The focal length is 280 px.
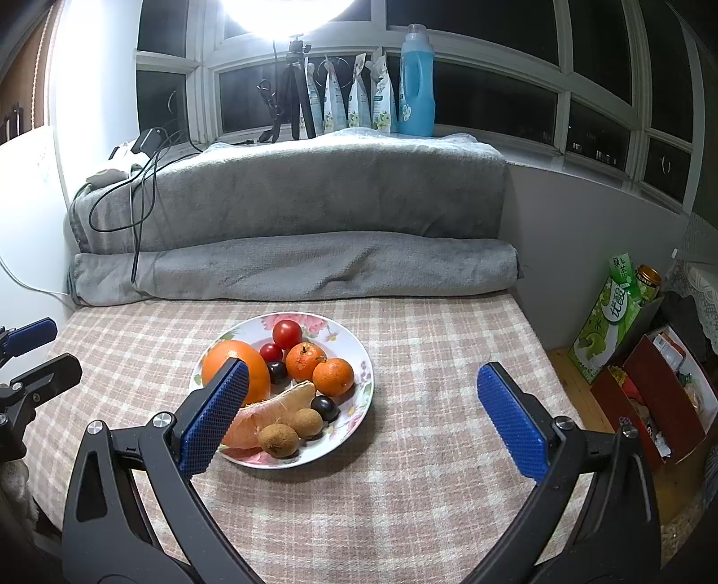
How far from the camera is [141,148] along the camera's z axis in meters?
0.360

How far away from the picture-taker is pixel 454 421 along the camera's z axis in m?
0.224

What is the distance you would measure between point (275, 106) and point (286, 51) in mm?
669

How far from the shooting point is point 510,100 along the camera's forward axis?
87.9 cm

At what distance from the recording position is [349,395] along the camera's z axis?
23.1 centimetres

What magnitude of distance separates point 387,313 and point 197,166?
337mm

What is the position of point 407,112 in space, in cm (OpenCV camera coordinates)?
(11.0, -40.1, 55.7)

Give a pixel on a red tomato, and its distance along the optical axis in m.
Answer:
[287,334], 0.269 m

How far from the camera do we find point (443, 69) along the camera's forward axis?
2.698 feet

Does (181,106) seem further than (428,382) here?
Yes

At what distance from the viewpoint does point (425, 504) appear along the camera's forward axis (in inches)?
6.27

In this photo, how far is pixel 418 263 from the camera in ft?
1.178

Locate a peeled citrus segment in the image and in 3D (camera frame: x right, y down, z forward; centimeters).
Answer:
[278, 406], at (-6.7, 10.1, 20.3)

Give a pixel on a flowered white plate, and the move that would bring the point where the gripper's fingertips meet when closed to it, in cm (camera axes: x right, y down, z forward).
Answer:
(359, 354), offset (-0.3, 3.2, 13.0)

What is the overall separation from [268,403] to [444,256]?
28.2 cm

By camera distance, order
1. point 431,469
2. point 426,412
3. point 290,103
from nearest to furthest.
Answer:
point 431,469 → point 426,412 → point 290,103

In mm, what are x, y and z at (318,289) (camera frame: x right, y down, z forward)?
(-57, 8, 367)

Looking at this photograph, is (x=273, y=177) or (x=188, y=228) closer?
(x=273, y=177)

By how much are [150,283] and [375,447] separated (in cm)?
40.9

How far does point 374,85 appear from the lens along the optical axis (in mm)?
589
